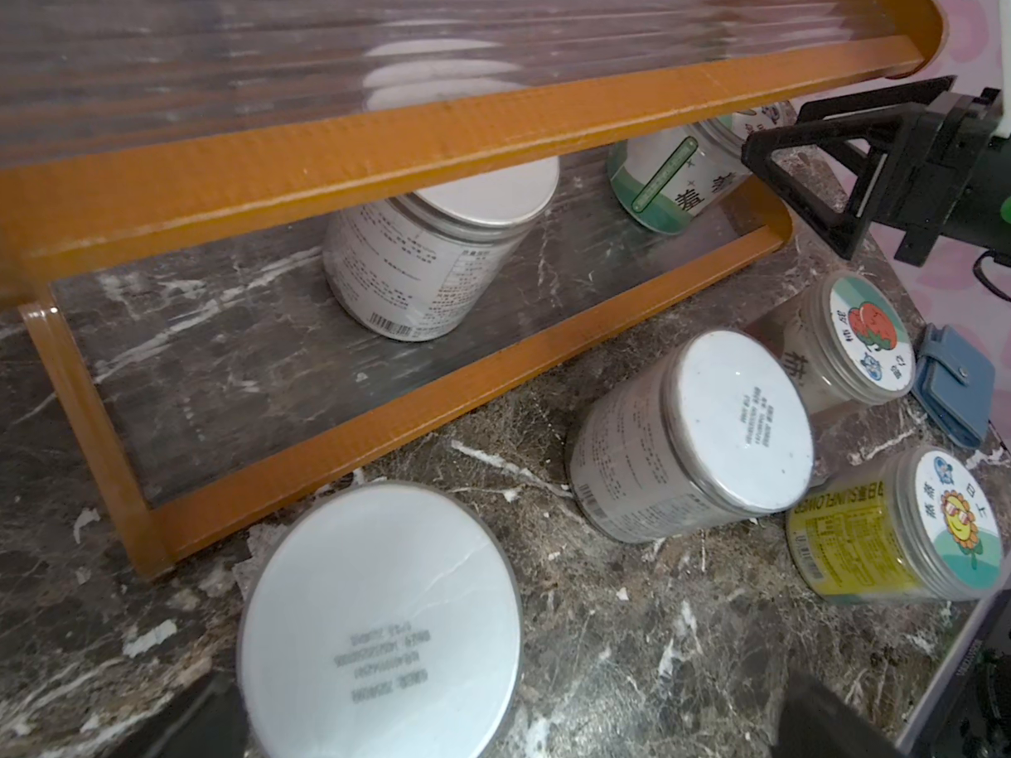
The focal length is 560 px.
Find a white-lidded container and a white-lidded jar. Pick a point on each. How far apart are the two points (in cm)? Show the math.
White-lidded container: pixel (377, 642), depth: about 16.2 cm
White-lidded jar: pixel (692, 448), depth: about 24.3 cm
Difference across the image: about 12.7 cm
Depth difference = 24.3 - 16.2 = 8.1 cm
Straight-line distance = sqrt(difference across the image^2 + depth difference^2) = sqrt(12.7^2 + 8.1^2) = 15.1 cm
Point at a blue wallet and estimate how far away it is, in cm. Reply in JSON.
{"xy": [951, 386], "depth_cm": 51.4}
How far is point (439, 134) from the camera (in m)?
0.156
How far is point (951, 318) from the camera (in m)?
0.631
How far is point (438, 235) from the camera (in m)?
0.218
